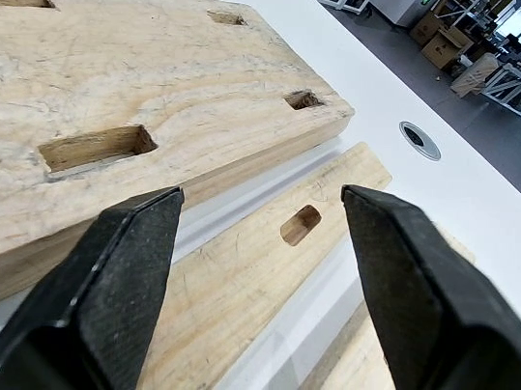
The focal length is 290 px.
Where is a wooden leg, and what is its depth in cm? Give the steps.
Position in the image: (240, 279)
Edges: (217, 237), (288, 298)
Size in pixels = sqrt((288 - 217)^2 + (298 - 237)^2) = 94 px
True size ≈ 3.6 cm
Depth = focal length * true size / size in pixels = 290 * 3.6 / 94 = 11.1 cm
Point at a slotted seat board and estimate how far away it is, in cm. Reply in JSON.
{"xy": [133, 82], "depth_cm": 13.0}
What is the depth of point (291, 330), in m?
0.12
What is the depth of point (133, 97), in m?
0.12
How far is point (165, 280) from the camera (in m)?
0.09
